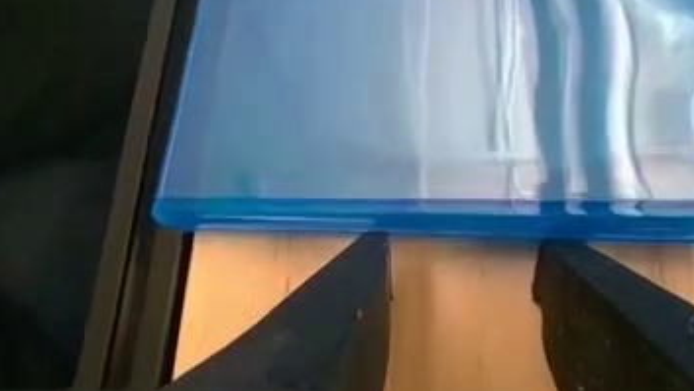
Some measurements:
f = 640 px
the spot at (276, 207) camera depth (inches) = 4.6
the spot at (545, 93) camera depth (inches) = 4.2
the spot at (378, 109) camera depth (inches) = 4.6
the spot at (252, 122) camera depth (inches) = 4.9
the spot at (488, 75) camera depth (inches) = 4.4
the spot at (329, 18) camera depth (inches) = 5.0
